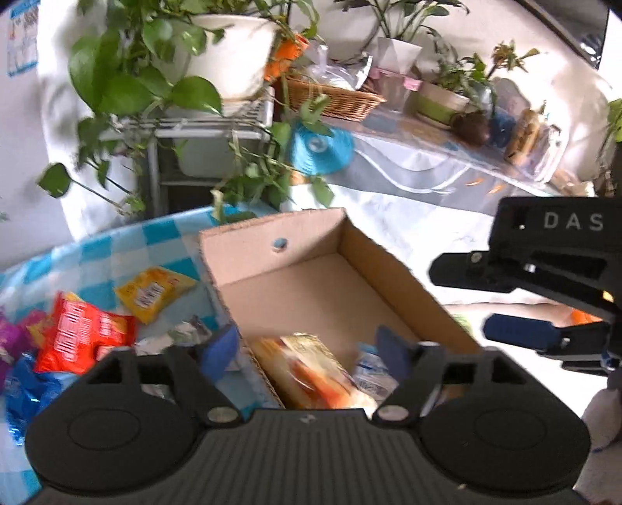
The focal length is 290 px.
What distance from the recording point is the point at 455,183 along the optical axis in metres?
0.50

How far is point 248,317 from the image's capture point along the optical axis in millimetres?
299

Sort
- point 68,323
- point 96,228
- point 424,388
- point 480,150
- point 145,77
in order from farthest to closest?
point 480,150, point 96,228, point 145,77, point 68,323, point 424,388

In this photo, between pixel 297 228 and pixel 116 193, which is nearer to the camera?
pixel 297 228

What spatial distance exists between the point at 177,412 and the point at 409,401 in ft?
0.19

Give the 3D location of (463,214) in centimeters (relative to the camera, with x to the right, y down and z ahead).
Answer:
(33.3, -9.9, 54.9)

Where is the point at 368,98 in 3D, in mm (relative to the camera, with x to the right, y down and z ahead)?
(106, -285, 444)

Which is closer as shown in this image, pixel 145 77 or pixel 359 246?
pixel 145 77

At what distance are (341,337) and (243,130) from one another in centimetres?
27.2

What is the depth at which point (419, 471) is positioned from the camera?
0.04 meters

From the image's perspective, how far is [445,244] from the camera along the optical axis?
60.6cm

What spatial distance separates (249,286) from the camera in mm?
329

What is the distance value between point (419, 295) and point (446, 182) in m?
0.30

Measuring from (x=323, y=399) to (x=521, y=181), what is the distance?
2.102ft

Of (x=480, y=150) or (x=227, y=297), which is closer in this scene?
(x=227, y=297)

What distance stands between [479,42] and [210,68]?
30.31 inches

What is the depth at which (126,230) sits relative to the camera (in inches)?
15.84

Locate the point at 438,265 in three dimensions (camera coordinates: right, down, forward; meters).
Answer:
(0.062, 0.002, 0.127)

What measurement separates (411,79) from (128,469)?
2.435ft

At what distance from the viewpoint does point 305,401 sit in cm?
18.6

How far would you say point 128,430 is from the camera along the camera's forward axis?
4.7 centimetres

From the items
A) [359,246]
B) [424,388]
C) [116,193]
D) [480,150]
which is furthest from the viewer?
[480,150]

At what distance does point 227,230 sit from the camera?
287 millimetres
